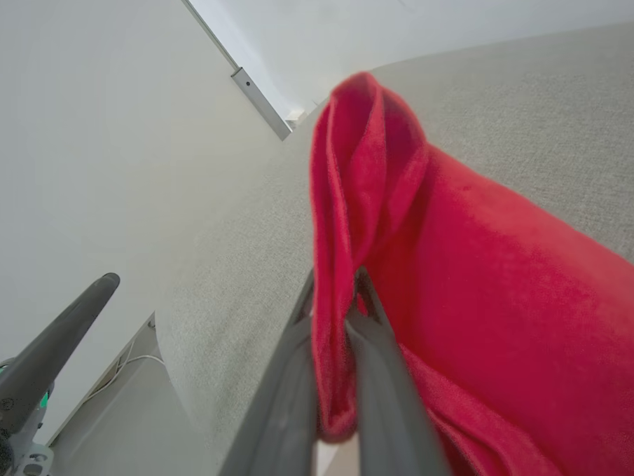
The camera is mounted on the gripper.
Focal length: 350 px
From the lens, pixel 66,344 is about 0.19m away.
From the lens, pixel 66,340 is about 0.19m away.
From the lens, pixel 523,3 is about 0.45m away.
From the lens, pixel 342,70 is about 0.80m away.
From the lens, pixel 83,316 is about 0.19m away.
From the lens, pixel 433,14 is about 0.55m away.
